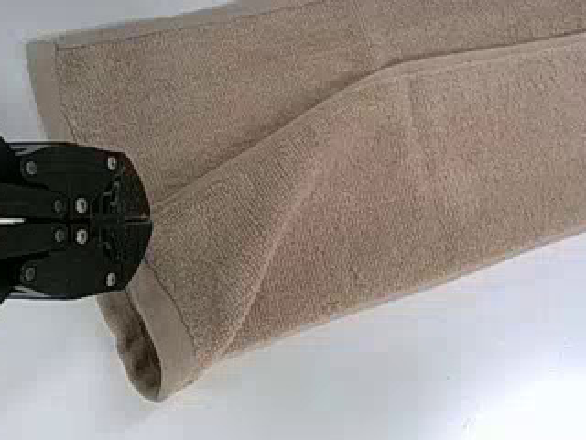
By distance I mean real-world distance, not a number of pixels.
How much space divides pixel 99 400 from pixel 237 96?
187 mm

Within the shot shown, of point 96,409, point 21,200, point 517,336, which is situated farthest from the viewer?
point 517,336

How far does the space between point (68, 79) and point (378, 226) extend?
19.9 centimetres

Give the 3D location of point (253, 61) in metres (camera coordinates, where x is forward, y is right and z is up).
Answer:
(0.240, -0.024, 0.096)

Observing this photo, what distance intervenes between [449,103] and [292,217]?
0.132 meters

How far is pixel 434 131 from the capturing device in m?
0.261

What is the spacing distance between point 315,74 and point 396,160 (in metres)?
0.074

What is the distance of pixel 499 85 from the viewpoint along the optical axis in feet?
0.898

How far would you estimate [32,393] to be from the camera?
20.5cm

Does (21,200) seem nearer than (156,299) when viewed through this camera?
Yes

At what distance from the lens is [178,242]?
0.747 feet

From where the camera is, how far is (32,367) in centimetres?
20.5

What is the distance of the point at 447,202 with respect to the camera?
25.9cm

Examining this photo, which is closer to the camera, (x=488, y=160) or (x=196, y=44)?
(x=196, y=44)

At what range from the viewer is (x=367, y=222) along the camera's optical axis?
24.7 cm

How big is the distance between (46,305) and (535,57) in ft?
1.149

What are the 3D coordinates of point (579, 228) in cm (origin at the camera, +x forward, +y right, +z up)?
(27.8, 19.8, -0.6)

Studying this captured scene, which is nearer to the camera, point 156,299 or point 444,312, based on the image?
point 156,299

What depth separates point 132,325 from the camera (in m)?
0.210

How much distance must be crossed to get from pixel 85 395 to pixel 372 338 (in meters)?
0.165

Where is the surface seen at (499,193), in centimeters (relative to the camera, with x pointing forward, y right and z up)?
(26.7, 13.7, 1.8)

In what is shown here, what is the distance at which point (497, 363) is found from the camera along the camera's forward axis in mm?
259

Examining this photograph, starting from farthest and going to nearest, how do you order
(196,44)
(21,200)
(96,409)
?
1. (196,44)
2. (96,409)
3. (21,200)
